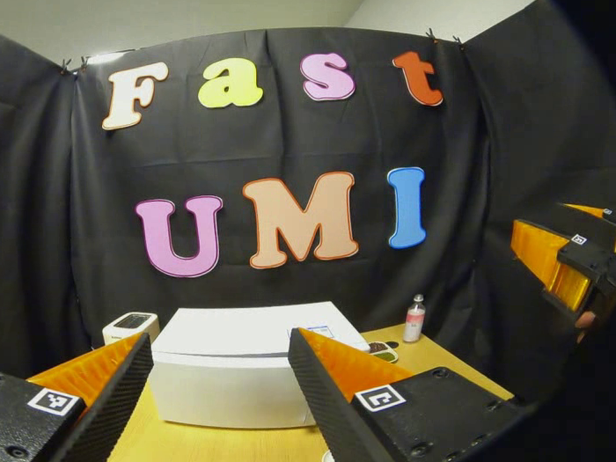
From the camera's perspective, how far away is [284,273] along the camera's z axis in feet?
2.803

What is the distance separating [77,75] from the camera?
2.228ft

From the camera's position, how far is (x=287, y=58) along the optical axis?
84.3 cm

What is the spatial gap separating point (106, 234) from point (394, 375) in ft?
3.205

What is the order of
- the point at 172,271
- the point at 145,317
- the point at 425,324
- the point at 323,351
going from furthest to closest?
the point at 425,324, the point at 172,271, the point at 145,317, the point at 323,351

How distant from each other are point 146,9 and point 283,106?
1212mm

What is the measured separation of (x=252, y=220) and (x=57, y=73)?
104.4cm

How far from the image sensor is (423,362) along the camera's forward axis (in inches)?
26.51

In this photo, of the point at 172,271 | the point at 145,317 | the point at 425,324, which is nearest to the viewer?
the point at 145,317

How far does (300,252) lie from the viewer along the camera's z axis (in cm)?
85.4

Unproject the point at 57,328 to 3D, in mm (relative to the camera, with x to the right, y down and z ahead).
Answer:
(-813, 428, 630)

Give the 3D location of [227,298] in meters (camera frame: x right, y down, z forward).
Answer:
(-0.242, 0.247, 0.841)

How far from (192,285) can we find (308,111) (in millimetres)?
753

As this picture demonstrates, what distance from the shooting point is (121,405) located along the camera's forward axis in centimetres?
7.4

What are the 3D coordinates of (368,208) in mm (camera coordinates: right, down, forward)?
(195, -77, 883)

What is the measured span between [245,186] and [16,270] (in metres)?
0.789

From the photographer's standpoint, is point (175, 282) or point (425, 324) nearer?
point (175, 282)

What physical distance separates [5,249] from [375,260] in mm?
1139

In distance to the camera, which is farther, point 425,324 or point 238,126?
point 425,324

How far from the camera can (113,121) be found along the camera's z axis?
2.415ft

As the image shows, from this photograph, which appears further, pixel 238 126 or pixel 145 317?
pixel 238 126

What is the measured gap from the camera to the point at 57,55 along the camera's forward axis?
29.45 inches

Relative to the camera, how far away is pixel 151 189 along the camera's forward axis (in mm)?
788
